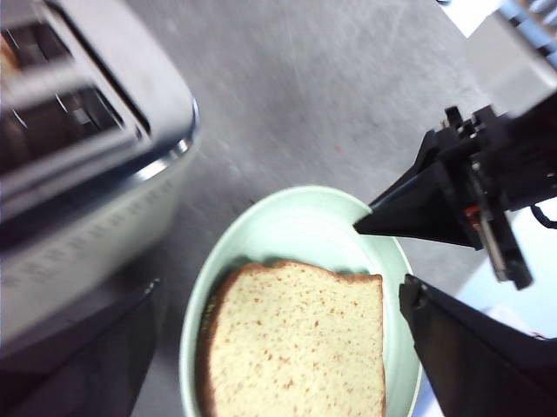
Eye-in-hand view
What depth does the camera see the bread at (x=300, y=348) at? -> Around 0.242 meters
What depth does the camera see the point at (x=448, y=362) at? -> Around 0.103 meters
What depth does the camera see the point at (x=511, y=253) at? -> Around 0.205 meters
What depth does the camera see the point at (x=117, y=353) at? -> Around 0.098 meters
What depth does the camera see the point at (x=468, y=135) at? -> Around 0.240 meters
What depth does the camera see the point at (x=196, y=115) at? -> Around 0.272 meters
